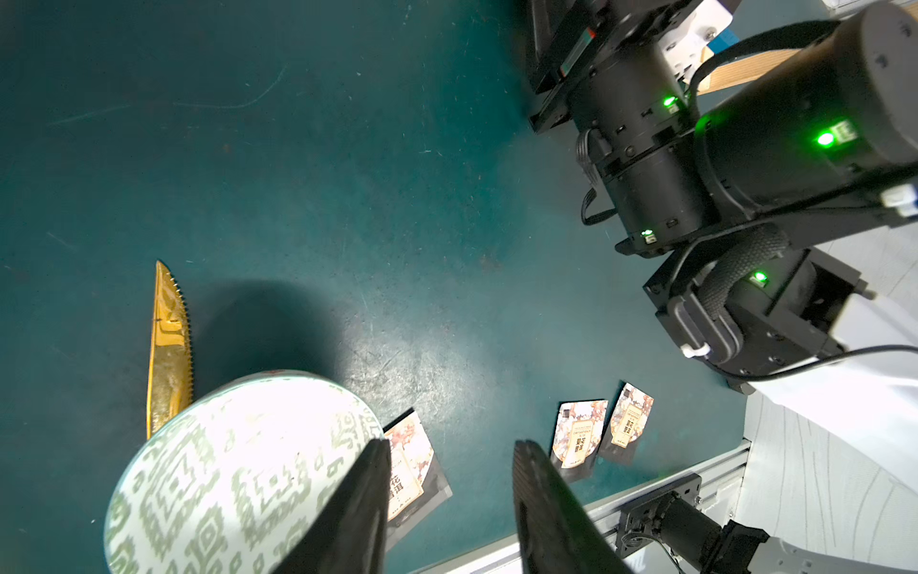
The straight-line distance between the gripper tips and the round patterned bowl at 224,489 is 17.3 cm.
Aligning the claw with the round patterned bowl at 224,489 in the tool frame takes 13.2 cm to the left and 9.8 cm down.
